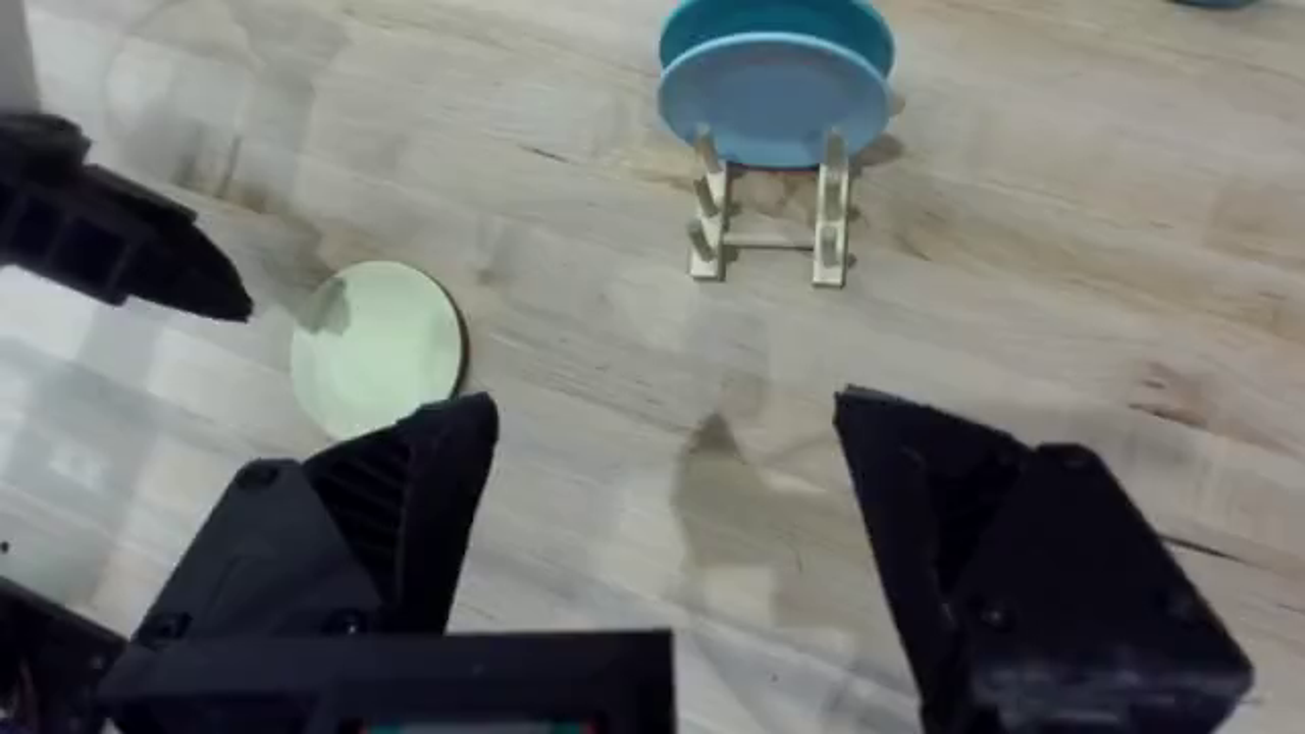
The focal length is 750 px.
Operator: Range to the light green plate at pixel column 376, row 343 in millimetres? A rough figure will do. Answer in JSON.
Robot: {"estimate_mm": 466}
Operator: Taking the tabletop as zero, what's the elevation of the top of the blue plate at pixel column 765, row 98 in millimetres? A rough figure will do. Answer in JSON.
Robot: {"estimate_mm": 114}
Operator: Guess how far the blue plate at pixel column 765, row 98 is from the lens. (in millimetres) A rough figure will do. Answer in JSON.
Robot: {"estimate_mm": 359}
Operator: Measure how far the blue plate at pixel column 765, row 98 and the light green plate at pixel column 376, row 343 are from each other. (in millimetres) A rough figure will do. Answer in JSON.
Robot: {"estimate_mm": 277}
